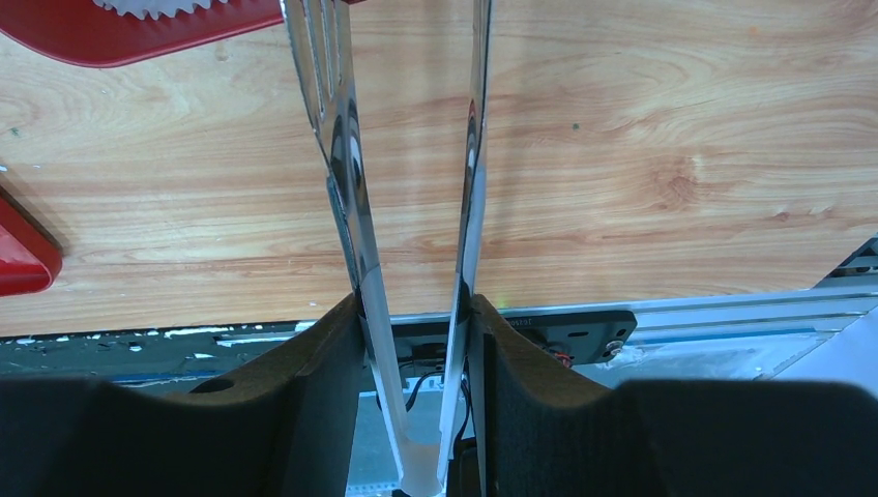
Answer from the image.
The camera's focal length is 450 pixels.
to reach the red lid at (28, 253) do the jaws go right?
No
how far do I still have to push forward to be even with the red lid at (28, 253)
0.061 meters along the approach axis.
